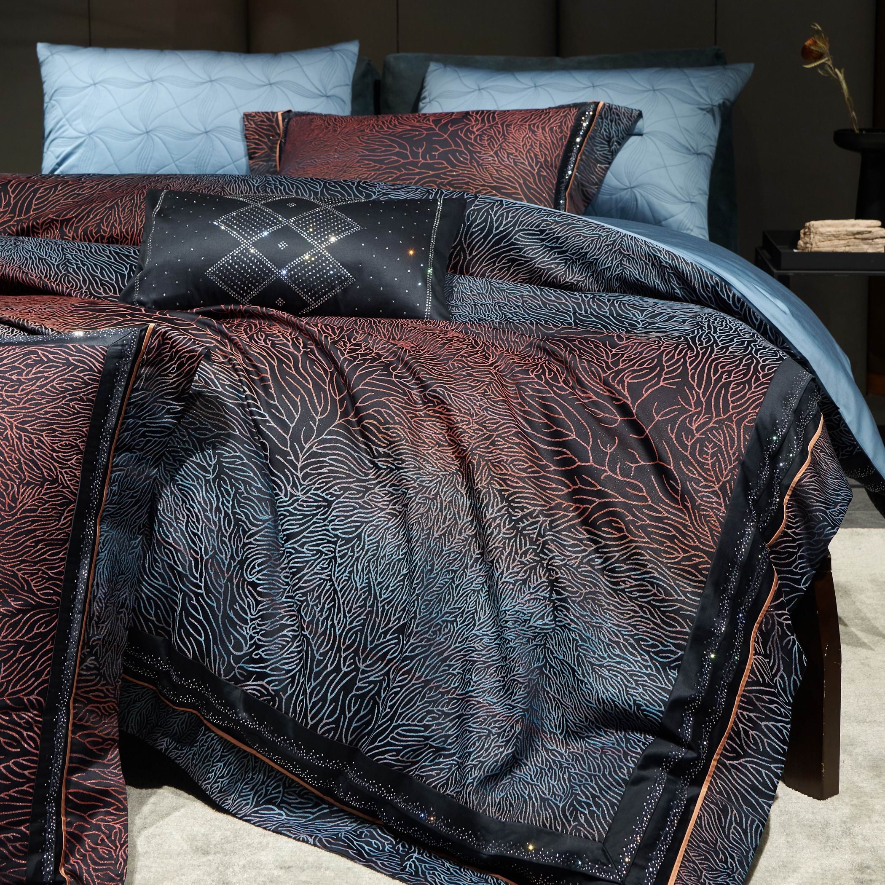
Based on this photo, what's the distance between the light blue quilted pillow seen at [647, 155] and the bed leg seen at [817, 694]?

1.33 m.

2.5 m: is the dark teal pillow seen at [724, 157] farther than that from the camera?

Yes.

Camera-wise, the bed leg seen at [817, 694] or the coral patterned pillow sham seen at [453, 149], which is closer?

The bed leg.

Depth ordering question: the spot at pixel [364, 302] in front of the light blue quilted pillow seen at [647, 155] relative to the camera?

Yes.

